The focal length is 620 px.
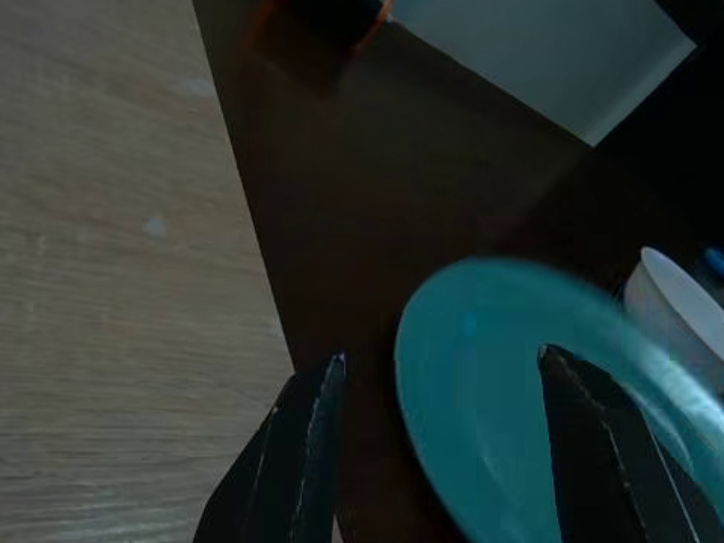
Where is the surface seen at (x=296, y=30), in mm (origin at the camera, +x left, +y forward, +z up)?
(52, 492, 195)

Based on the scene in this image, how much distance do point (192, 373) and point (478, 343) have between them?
0.542 ft

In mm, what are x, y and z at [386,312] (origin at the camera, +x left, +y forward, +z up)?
(-12, 285, -20)

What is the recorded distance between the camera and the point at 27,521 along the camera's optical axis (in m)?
0.125

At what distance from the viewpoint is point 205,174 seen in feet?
0.823

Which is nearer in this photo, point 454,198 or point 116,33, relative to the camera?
point 116,33

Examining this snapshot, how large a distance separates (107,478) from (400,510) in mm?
106

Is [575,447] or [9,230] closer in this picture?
[575,447]

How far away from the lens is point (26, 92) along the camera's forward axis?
0.217 m

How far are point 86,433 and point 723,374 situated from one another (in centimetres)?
42.0

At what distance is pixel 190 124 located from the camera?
269 millimetres

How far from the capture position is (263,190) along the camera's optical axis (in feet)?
0.967

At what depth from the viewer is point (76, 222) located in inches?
7.47

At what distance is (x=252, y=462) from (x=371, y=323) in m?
0.193

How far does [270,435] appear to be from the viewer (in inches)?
3.25

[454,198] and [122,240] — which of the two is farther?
[454,198]

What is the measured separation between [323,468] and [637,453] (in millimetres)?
42

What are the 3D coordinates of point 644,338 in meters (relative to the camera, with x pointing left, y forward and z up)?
(-0.193, 0.398, -0.046)

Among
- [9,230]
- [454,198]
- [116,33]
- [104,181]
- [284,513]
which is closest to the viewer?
[284,513]

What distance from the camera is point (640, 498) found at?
0.068 metres

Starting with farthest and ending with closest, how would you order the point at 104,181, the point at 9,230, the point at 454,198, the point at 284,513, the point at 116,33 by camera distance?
1. the point at 454,198
2. the point at 116,33
3. the point at 104,181
4. the point at 9,230
5. the point at 284,513

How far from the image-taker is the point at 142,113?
0.252 m

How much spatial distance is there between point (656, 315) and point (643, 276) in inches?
1.42
